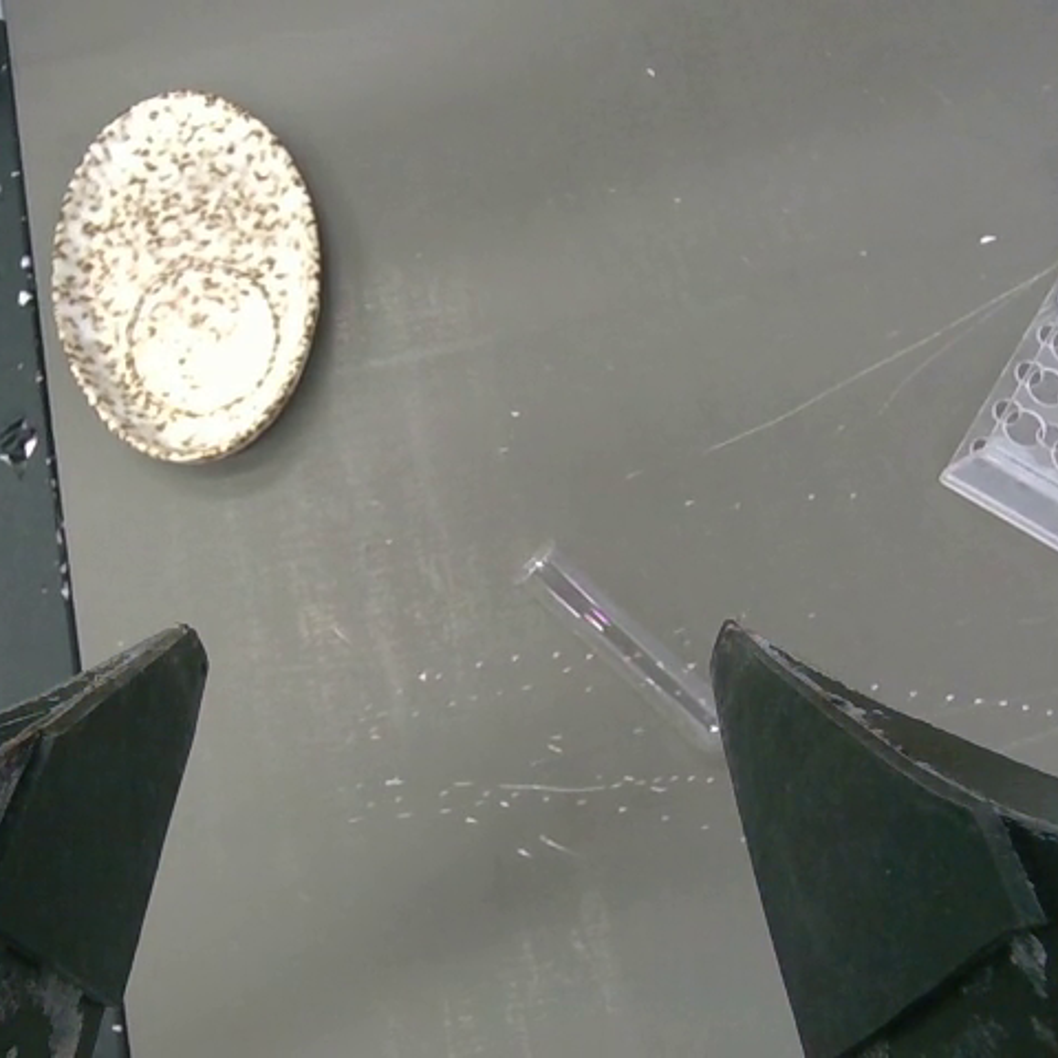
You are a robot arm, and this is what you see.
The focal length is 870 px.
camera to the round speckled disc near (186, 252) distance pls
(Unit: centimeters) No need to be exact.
It's about 37 centimeters away.
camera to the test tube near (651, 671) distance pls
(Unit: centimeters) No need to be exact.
It's about 33 centimeters away.
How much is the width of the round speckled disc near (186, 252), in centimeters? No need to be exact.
About 11 centimeters.
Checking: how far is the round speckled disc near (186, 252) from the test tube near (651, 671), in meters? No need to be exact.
Looks like 0.26 meters.
